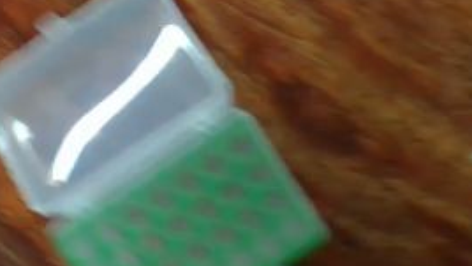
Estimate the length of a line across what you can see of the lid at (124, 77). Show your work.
Real span ≈ 15.9 cm
Opposite edges: (1, 157), (192, 34)
Span in pixels = sqrt((192 - 1)^2 + (157 - 34)^2) = 227 px
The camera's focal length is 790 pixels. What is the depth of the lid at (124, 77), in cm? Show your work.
Distance from the camera = focal length * real span / span in pixels = 790 * 15.9 / 227 = 55.3 cm
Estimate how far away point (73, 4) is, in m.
0.55
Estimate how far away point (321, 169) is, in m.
0.55
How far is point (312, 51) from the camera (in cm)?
54.6
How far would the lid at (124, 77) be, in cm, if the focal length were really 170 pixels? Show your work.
Distance from the camera = focal length * real span / span in pixels = 170 * 15.9 / 227 = 11.9 cm
